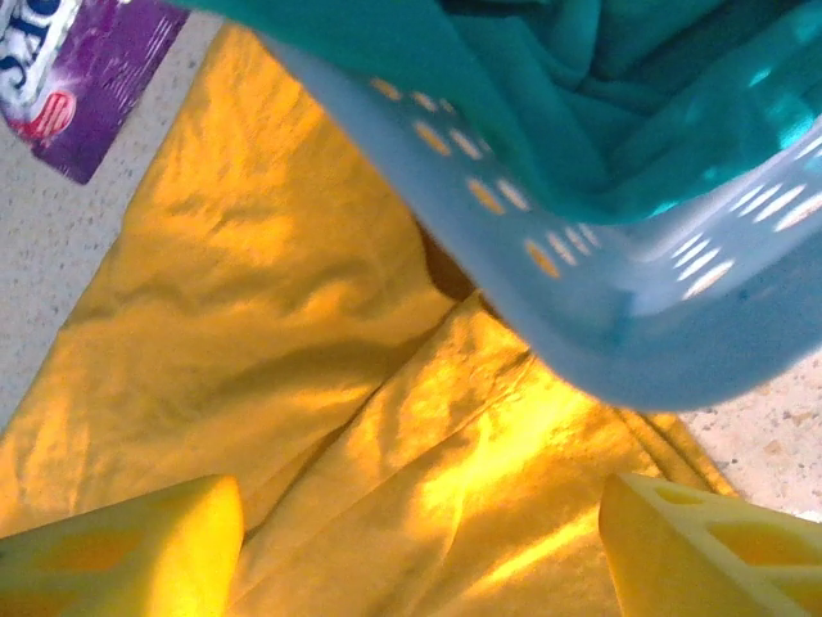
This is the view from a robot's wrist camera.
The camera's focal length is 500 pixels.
Is the purple snack packet at pixel (77, 77) closer to the left or right edge of the photo? -> Left
Is the left half of the image free of the part of the basket at pixel (617, 309)? -> Yes
Which word, left or right, makes 'the purple snack packet at pixel (77, 77) is not to the ___ of the gripper' true from the camera's view? -> Right
